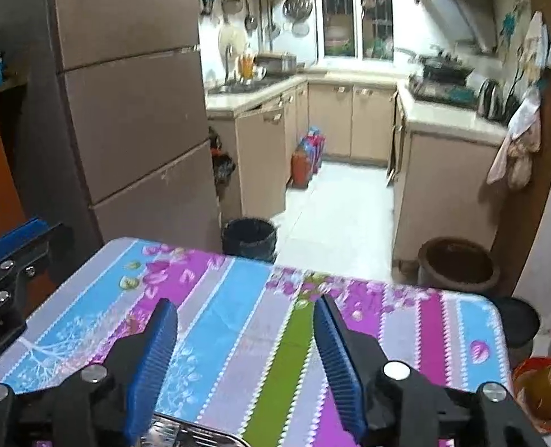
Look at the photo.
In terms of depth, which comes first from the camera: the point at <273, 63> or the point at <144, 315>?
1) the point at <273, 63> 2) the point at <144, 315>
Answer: 2) the point at <144, 315>
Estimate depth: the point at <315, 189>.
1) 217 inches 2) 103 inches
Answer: 2) 103 inches
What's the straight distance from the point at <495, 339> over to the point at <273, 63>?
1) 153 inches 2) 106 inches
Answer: 2) 106 inches
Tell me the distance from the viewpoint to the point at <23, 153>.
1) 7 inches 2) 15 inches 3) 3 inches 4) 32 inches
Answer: 4) 32 inches
